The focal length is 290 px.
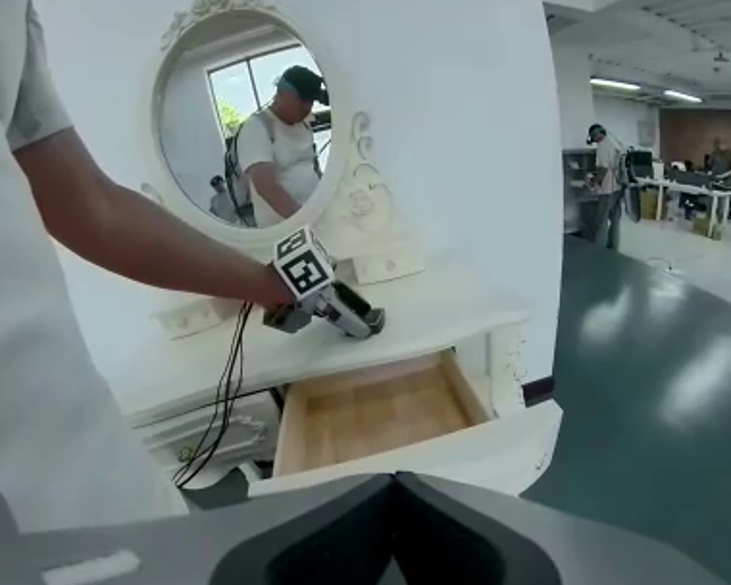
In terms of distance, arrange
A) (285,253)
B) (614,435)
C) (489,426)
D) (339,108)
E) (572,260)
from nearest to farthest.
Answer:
(489,426), (285,253), (339,108), (614,435), (572,260)

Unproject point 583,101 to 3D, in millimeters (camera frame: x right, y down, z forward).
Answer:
(2939, -2832, 3133)

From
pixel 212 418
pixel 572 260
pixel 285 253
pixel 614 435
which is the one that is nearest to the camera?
pixel 285 253

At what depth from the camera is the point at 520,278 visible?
3.068 feet

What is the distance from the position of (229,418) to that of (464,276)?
587mm

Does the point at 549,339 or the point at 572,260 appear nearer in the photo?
the point at 549,339

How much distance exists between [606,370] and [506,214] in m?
1.132

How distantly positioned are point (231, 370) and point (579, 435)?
1305mm

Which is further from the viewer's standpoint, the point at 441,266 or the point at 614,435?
the point at 614,435

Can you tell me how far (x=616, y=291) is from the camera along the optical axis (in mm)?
1937

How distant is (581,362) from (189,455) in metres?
1.775

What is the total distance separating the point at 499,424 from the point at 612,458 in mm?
1058

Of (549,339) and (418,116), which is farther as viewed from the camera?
(549,339)

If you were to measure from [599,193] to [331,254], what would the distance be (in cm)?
438.4

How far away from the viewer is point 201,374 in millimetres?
549

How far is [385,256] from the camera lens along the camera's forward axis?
734 millimetres

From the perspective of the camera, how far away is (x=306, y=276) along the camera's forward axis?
429 mm

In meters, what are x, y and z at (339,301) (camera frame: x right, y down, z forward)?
(-0.043, 0.014, 0.474)

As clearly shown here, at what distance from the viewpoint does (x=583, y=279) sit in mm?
2231

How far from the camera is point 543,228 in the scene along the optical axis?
88.4 centimetres

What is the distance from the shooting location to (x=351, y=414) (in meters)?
0.535

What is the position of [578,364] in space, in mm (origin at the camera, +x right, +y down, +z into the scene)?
(1169, 369, 1315)

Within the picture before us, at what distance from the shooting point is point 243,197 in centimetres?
80.0
